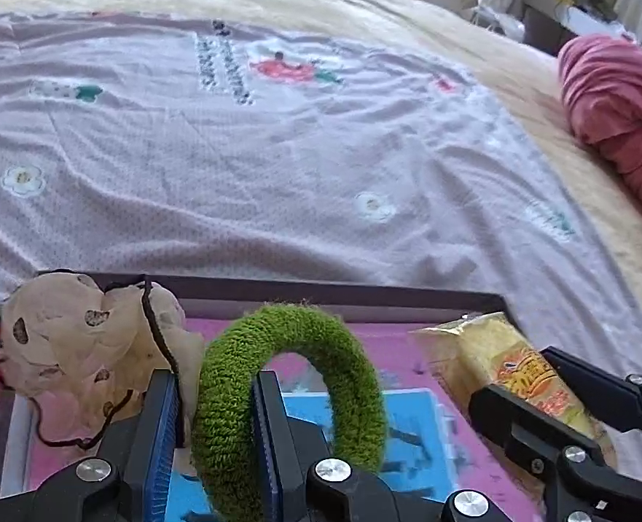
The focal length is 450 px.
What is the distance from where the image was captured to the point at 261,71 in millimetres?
498

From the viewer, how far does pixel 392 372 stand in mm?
268

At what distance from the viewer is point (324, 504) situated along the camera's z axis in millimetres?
73

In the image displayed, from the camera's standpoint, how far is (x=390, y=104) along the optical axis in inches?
20.45

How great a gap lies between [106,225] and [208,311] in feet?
0.306

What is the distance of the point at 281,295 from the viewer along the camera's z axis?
0.260 m

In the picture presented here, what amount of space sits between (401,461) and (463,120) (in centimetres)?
46.5

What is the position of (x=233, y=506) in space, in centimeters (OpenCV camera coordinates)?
(-2.0, 6.4, 10.3)

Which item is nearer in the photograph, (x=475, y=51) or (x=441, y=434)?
(x=441, y=434)

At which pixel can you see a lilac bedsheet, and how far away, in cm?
[153,147], 33.4 cm

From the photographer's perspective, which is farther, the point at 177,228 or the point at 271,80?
the point at 271,80

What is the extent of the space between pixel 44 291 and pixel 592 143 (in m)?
0.889

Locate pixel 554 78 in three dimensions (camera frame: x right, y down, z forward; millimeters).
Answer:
(720, -521, 1127)

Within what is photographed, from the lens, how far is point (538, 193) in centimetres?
49.0

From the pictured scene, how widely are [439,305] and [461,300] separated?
1.8 centimetres

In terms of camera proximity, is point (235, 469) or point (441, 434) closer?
point (235, 469)

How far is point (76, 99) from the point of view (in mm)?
354

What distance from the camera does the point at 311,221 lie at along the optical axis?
0.332m

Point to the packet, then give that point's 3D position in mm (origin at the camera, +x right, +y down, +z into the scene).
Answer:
(510, 373), at (75, 42, 159)

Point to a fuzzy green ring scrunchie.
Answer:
(291,395)

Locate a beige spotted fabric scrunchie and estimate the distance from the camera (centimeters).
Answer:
(80,351), 12.1 centimeters
